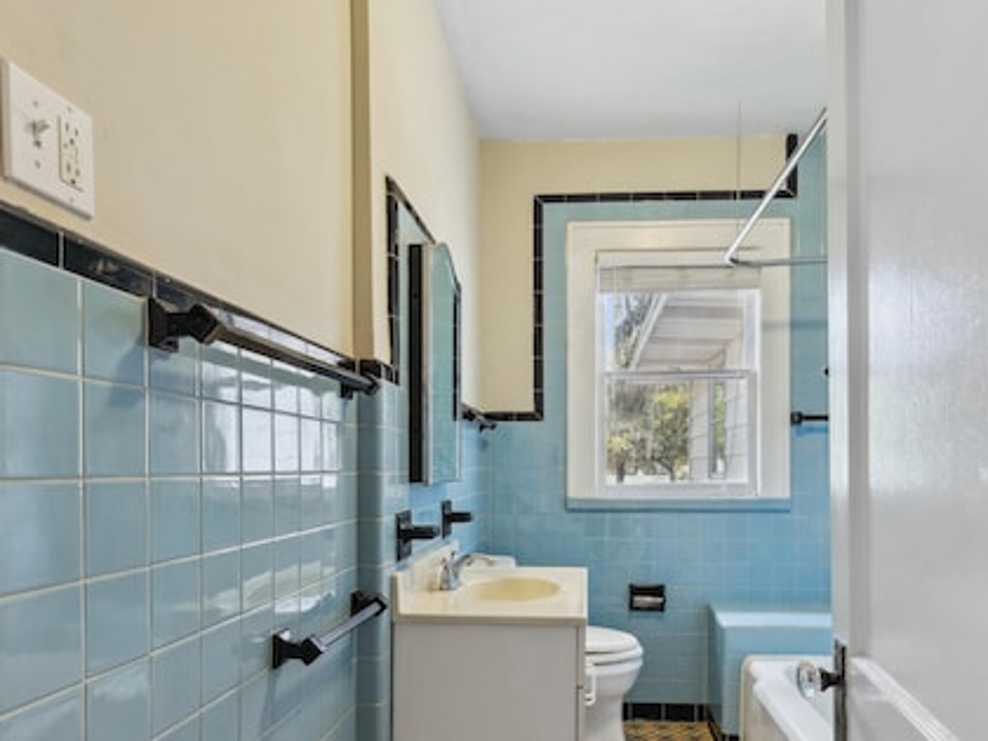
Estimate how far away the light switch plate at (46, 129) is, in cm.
67.8
